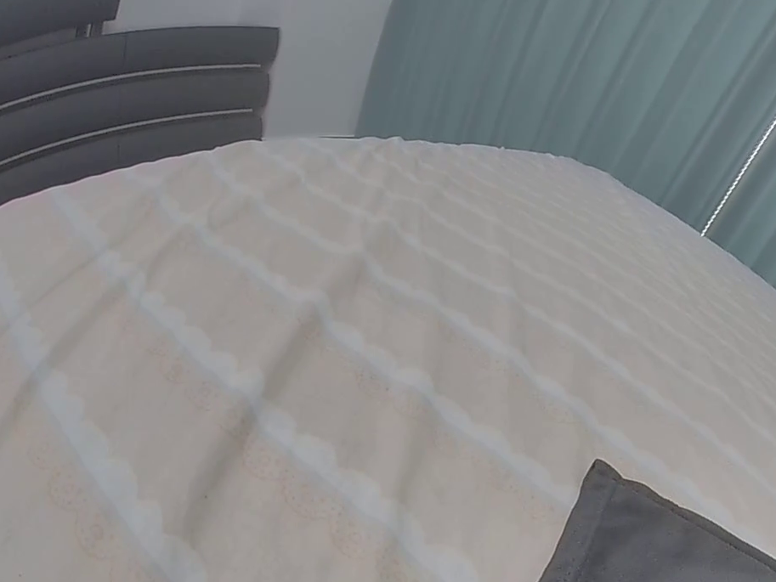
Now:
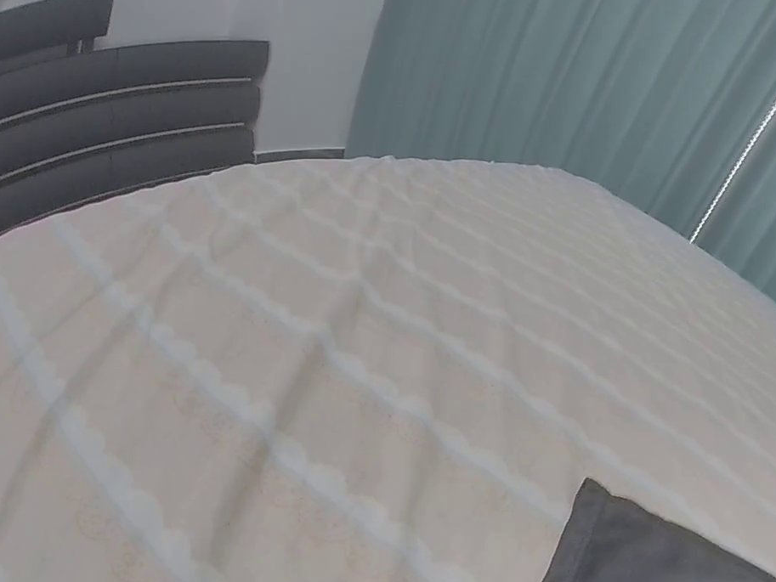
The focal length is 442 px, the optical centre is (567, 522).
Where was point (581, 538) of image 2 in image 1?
[589, 523]
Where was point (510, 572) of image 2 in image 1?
[511, 557]
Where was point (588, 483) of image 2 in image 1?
[598, 465]
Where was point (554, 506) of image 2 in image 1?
[560, 489]
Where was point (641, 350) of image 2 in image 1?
[652, 335]
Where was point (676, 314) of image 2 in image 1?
[688, 303]
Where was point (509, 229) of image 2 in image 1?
[518, 212]
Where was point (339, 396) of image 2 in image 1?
[333, 367]
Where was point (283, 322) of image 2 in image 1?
[279, 292]
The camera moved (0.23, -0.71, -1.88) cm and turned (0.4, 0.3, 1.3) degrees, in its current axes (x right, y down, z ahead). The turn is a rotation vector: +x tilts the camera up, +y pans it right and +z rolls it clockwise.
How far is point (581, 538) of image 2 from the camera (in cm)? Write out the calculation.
In image 1: (589, 523)
Lens distortion: small
With the camera's turn undone = (589, 523) rotated by (-0.4, -0.3, -1.3) degrees = (587, 526)
Disparity in y = 526 - 538 = -12 px
Pixels from centre = 526 - 522 = 4 px
Depth = (focal length * move down - pixels from centre * move ahead) / disparity = (442 * (-0.71) - 4 * (-1.88)) / (-12) = (-313.82 - (-7.52)) / (-12) = -306.3 / (-12) = 25.5 cm
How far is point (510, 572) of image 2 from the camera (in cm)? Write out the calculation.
In image 1: (511, 557)
Lens distortion: small
With the camera's turn undone = (511, 557) rotated by (-0.4, -0.3, -1.3) degrees = (509, 561)
Disparity in y = 561 - 572 = -11 px
Pixels from centre = 561 - 522 = 39 px
Depth = (focal length * move down - pixels from centre * move ahead) / disparity = (442 * (-0.71) - 39 * (-1.88)) / (-11) = (-313.82 - (-73.32)) / (-11) = -240.5 / (-11) = 21.9 cm
